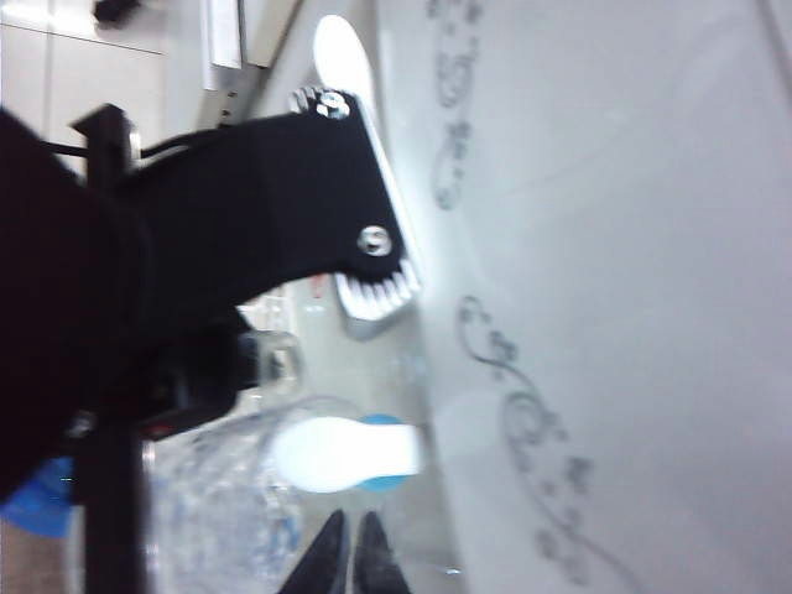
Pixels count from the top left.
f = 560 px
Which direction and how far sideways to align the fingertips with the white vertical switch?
Left 0.012 metres.
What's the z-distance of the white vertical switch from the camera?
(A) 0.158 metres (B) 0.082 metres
A
